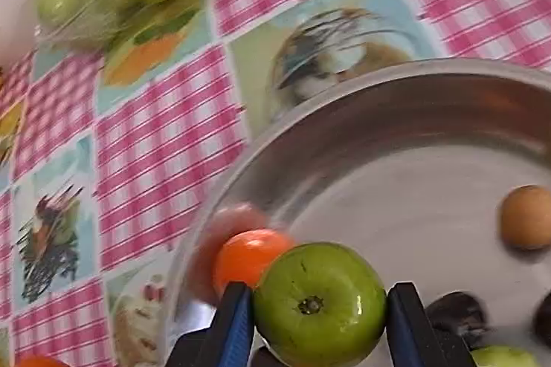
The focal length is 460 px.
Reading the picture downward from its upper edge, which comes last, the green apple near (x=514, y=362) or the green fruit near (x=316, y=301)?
the green apple
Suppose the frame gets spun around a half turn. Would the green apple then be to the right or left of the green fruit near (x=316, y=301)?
left
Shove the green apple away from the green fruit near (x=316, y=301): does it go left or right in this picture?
right
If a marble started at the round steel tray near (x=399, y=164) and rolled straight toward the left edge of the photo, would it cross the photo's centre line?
yes
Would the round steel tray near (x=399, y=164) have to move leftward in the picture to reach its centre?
yes
